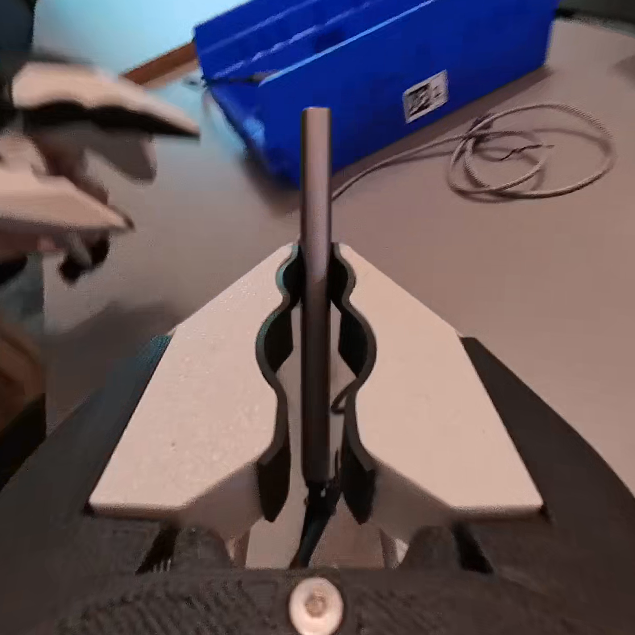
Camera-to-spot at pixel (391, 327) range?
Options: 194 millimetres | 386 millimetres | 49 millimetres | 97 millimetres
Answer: 97 millimetres
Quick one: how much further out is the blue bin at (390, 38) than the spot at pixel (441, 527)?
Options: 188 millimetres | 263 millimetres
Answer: 263 millimetres
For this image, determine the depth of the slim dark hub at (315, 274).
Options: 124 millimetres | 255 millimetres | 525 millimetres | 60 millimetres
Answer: 124 millimetres
